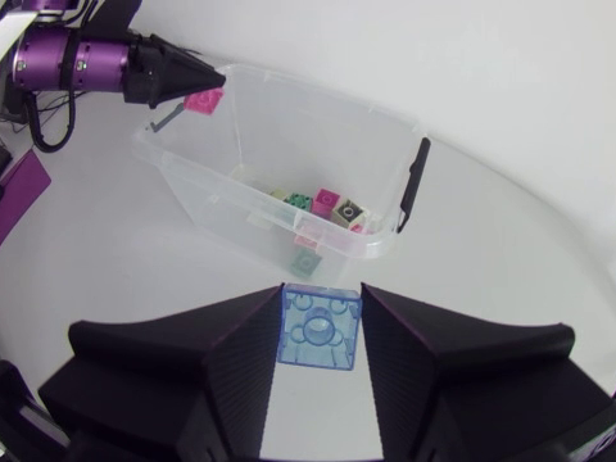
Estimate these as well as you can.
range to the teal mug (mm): No teal mug in view.
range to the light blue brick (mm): 103
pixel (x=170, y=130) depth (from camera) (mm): 304
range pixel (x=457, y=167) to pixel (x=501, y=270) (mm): 226
